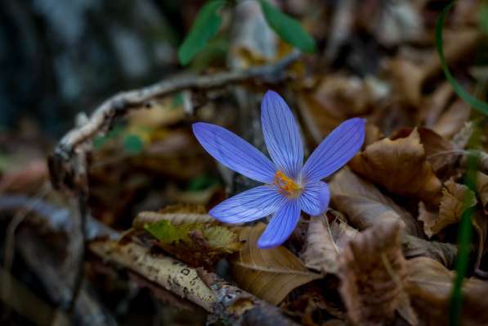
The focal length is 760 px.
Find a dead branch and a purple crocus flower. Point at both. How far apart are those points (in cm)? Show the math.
Dead branch: pixel (142, 101), depth ≈ 37.9 cm
Purple crocus flower: pixel (281, 169), depth ≈ 30.7 cm
Difference across the image ≈ 7.4 cm
Depth difference = 37.9 - 30.7 = 7.2 cm
Straight-line distance = √(difference across the image² + depth difference²) = √(7.4² + 7.2²) = 10.3 cm
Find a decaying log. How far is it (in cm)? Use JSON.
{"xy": [157, 269], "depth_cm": 31.6}
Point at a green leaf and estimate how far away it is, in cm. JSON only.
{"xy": [195, 241], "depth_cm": 29.3}
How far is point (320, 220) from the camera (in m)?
0.287
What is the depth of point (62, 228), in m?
0.414
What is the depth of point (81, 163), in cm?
35.7
